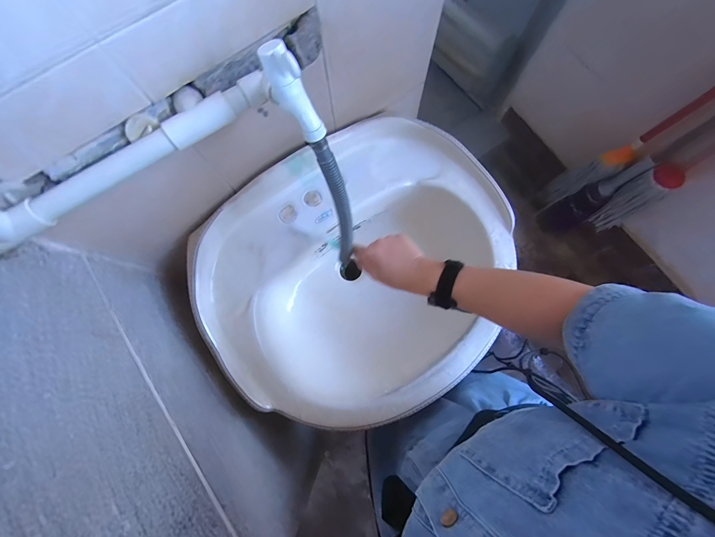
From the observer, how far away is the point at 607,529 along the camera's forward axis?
17.0cm

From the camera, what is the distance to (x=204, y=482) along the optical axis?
14.33 inches

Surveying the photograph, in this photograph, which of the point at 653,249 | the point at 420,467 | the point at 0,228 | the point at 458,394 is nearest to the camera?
the point at 0,228

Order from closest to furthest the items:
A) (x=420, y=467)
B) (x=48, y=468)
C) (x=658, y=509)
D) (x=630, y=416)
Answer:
(x=658, y=509) < (x=630, y=416) < (x=48, y=468) < (x=420, y=467)

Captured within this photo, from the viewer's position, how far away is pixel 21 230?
31.4cm

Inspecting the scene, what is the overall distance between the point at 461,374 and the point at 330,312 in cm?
28.4

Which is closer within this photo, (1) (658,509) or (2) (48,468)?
(1) (658,509)

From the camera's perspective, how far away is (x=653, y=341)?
0.748ft

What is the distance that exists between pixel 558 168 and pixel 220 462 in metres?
1.489

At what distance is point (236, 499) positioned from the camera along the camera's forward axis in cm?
38.9

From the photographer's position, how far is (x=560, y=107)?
3.624 ft

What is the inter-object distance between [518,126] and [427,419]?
128.0 cm

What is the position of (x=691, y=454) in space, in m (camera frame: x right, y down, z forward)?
(0.180, 0.100, 0.168)

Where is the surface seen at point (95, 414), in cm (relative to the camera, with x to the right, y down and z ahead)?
(-25.1, 13.9, 29.8)

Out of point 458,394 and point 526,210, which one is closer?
point 458,394

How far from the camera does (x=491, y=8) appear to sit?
1.052 metres

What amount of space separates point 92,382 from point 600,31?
129.6 centimetres

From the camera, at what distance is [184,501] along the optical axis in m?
0.326

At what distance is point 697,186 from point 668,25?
0.417 meters

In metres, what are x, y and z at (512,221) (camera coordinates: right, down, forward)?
(0.271, -0.082, 0.545)

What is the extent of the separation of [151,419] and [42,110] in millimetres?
321

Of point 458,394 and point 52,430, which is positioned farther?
point 458,394

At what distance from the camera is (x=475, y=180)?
553 mm
